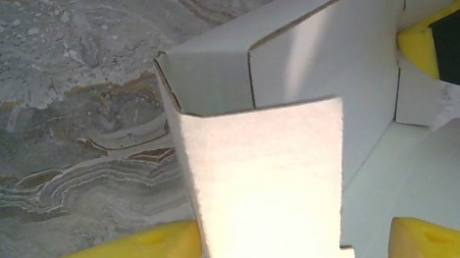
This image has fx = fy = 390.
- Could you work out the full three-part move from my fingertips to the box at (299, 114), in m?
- Right: 0.001 m, then up: 0.038 m, then back: 0.006 m.
